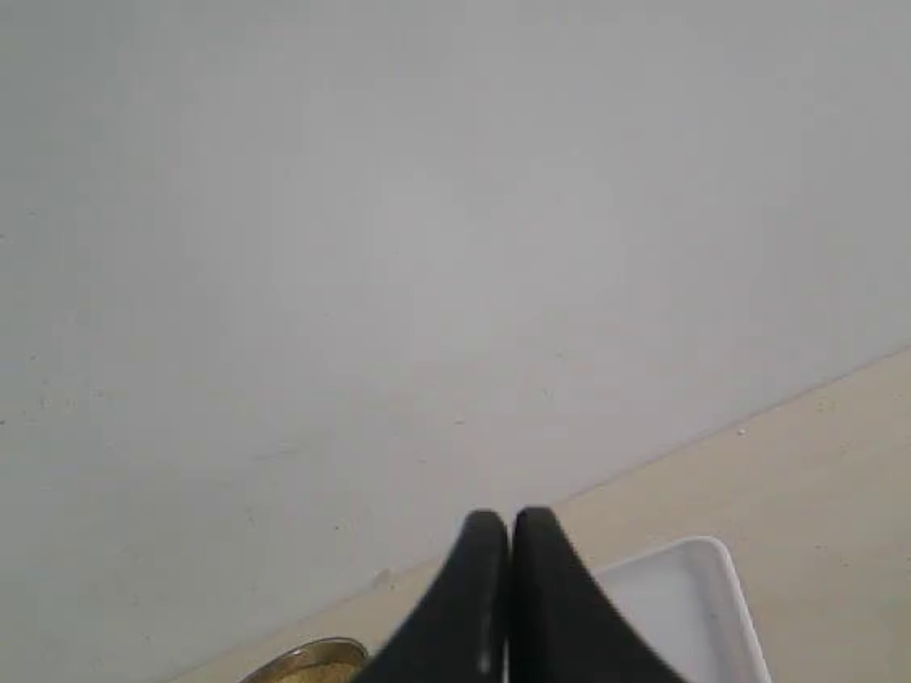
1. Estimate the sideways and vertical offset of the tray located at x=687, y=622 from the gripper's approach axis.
right 109 millimeters / down 249 millimeters
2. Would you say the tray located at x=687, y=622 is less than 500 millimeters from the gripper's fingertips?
yes
